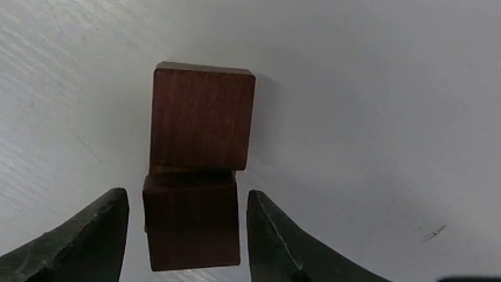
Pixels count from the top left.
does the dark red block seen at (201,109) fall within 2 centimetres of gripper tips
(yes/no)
No.
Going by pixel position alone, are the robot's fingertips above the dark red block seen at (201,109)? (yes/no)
No.
